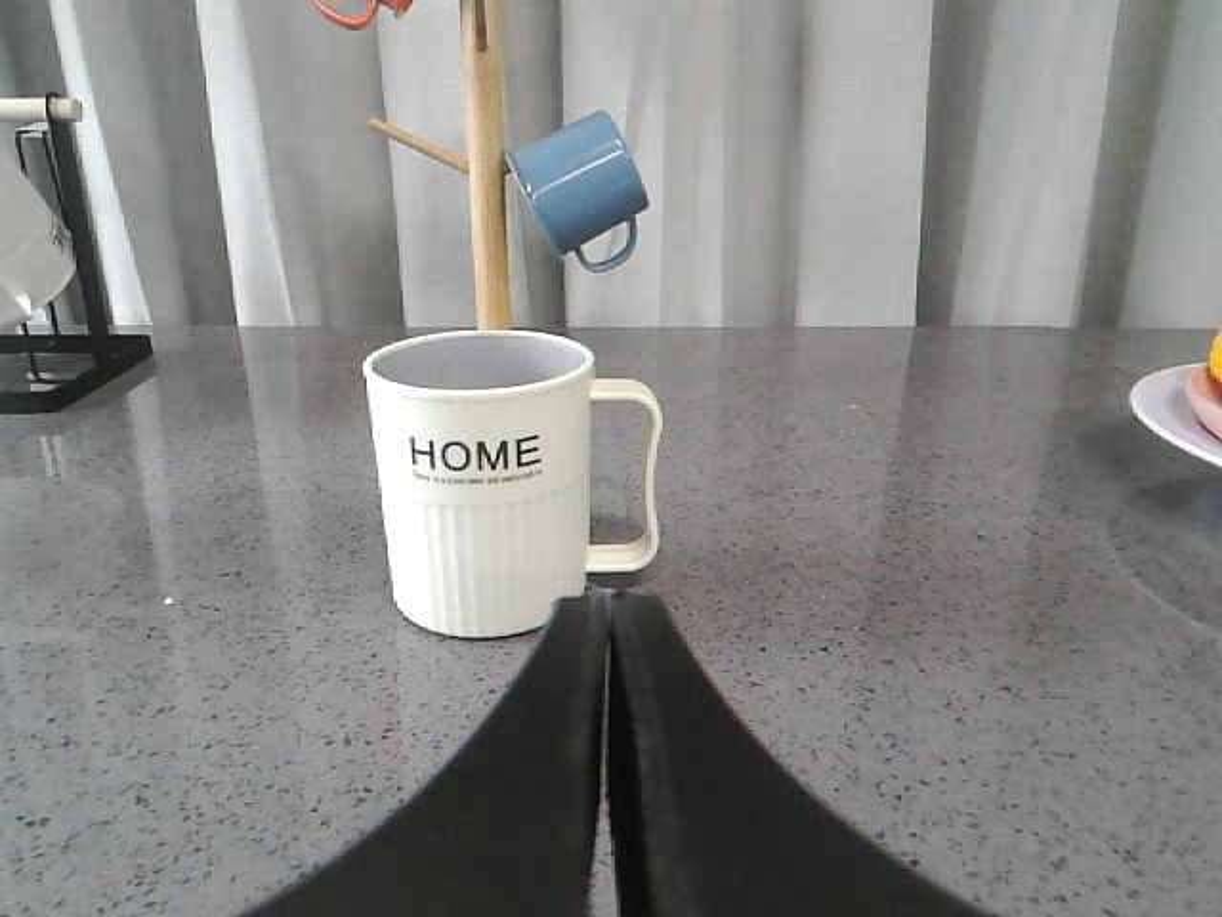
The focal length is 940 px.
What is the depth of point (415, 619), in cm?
35.0
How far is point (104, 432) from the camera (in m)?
0.536
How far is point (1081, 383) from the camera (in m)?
0.620
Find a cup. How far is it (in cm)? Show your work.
Pixel: (579, 180)
Opposite edges: (539, 222), (638, 172)
Apparent size = sqrt((638 - 539)^2 + (222 - 172)^2) = 111 px
True size ≈ 6.7 cm
Depth = focal length * true size / apparent size = 940 * 6.7 / 111 = 56.7 cm
